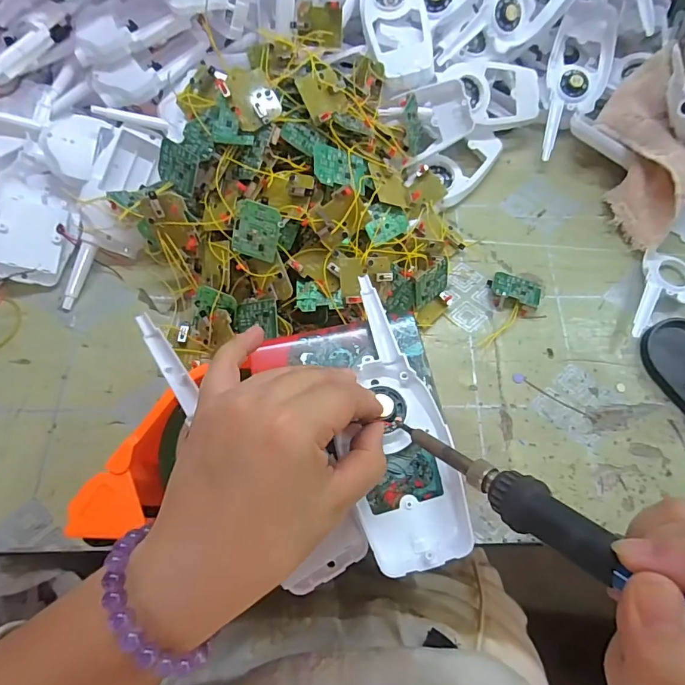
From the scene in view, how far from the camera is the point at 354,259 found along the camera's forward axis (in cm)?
34.6

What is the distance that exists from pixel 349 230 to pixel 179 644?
0.272 m

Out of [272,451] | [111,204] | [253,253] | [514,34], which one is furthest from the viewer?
[514,34]

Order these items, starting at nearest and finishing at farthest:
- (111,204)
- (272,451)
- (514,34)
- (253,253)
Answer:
(272,451), (253,253), (111,204), (514,34)

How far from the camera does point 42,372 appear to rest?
1.251 ft

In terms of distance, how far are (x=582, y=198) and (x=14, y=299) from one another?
526mm

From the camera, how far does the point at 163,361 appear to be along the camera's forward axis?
0.808 feet

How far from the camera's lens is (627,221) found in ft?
1.335

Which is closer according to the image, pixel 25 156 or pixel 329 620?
pixel 329 620

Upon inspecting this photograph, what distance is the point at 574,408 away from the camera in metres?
0.355

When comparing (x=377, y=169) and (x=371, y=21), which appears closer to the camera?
(x=377, y=169)

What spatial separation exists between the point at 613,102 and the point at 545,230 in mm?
141

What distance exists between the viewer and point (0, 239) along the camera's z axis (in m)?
0.388

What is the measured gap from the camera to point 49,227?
1.307 ft

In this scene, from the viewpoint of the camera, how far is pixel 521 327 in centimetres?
38.2

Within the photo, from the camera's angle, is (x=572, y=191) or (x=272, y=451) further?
(x=572, y=191)

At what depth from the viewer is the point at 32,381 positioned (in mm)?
378

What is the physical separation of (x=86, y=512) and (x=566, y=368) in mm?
356

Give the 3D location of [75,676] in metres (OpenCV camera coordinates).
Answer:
(-0.121, 0.152, 0.215)

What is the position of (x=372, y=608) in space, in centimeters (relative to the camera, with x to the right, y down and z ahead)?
(2.5, 21.6, 36.8)

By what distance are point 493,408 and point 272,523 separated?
0.235m

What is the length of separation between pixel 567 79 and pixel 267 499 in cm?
49.2

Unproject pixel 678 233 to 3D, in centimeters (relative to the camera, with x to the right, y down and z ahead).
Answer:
(32.6, -10.6, 42.1)
